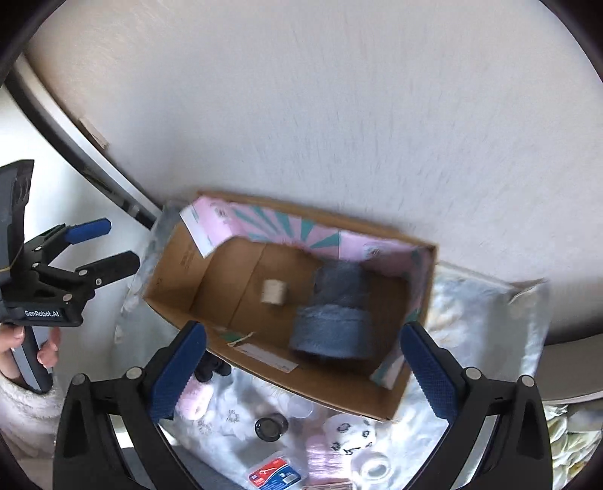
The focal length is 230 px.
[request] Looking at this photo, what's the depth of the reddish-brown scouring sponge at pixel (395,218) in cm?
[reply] Not in this picture
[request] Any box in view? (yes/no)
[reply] Yes
